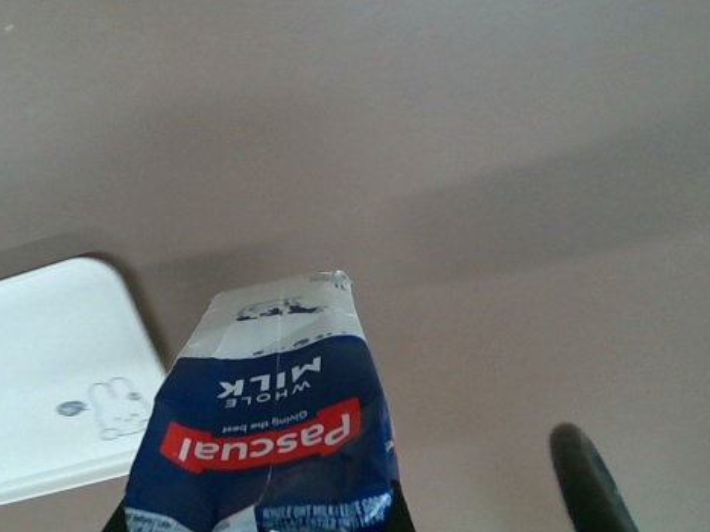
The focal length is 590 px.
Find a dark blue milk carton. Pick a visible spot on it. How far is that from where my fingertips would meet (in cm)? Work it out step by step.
Where the fingertips would meet: pixel (264, 505), depth ≈ 16.4 cm
Dark blue milk carton: pixel (260, 494), depth ≈ 13.8 cm
Forward = object depth − fingertip depth = 13.8 − 16.4 = -2.6 cm
Right of the fingertips ≈ 0.1 cm
Down from the fingertips ≈ -1.2 cm
Total distance = √(forward² + right² + down²) = √((-2.6)² + 0.1² + (-1.2)²) = 2.9 cm
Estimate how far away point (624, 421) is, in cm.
55.5
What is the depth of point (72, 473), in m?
0.581
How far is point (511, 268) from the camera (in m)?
0.494
